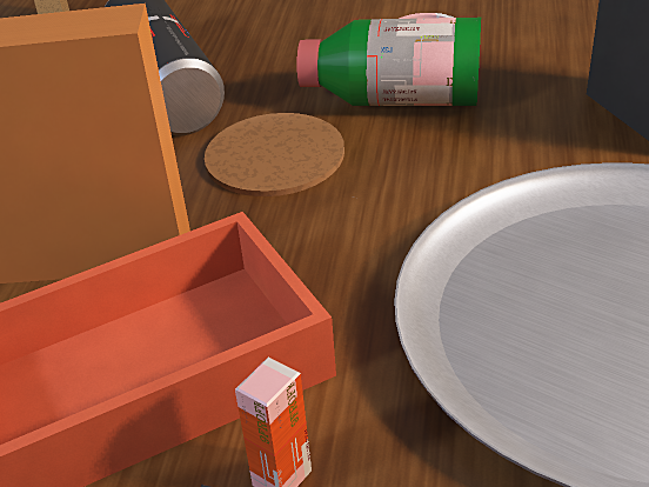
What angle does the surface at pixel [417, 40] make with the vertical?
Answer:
58°
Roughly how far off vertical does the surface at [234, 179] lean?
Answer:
89°
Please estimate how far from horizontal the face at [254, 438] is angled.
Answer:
90°
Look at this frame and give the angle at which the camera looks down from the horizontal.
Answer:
39°
